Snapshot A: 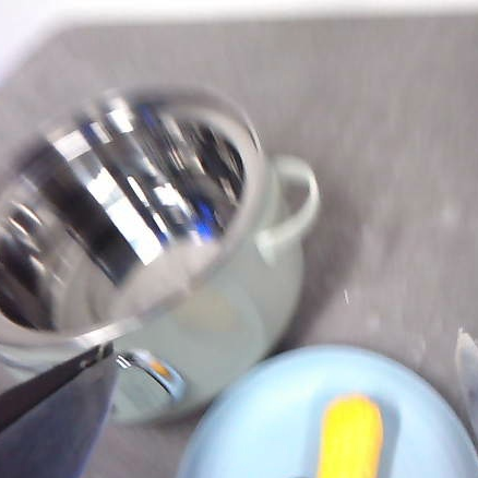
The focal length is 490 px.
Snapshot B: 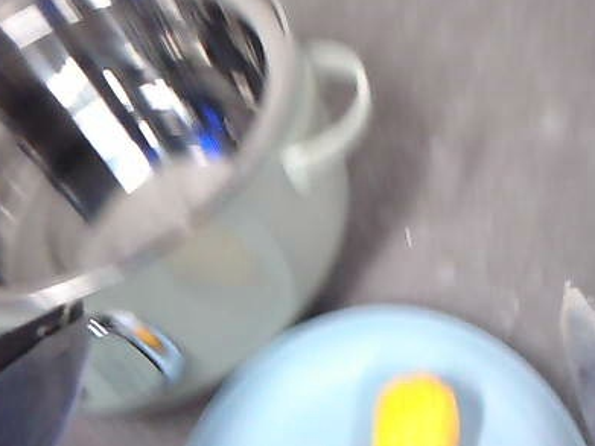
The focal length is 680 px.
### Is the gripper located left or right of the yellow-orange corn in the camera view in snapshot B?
left

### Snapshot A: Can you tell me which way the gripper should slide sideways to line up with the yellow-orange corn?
right

